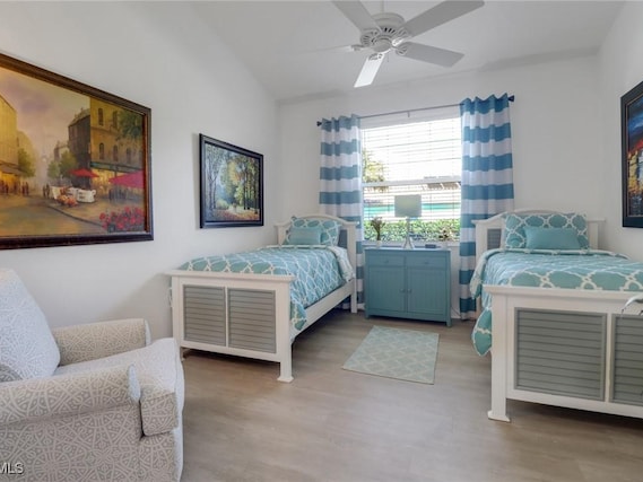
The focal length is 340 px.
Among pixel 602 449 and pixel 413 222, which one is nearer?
pixel 602 449

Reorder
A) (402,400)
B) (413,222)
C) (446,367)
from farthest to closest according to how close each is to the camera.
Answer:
(413,222) > (446,367) > (402,400)

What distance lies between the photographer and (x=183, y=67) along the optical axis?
9.55ft

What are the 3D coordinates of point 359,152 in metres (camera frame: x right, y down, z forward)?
(0.47, -1.09, 4.18)

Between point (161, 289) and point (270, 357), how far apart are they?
1084 mm

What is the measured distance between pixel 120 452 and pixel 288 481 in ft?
2.21

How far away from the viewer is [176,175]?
2.85m

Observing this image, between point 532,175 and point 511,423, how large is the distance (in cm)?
274

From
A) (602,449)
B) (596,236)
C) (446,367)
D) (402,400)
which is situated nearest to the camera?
(602,449)

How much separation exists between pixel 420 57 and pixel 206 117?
197 cm

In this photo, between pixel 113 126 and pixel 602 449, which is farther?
pixel 113 126

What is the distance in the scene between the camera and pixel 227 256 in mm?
2757

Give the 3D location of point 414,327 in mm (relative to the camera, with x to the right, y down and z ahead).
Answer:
(953, 901, 3520)

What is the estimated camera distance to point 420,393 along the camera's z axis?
7.08 ft

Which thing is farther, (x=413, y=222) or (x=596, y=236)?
(x=413, y=222)

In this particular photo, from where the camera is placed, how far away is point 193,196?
306 centimetres

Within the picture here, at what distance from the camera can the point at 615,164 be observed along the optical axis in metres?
3.11

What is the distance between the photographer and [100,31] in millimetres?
2178

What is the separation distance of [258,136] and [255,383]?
2904mm

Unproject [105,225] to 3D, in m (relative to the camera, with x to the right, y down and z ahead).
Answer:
(-1.47, -0.11, 2.22)

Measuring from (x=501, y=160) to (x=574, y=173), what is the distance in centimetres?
70

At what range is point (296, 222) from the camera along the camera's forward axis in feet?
13.5

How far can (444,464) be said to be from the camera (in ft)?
4.96
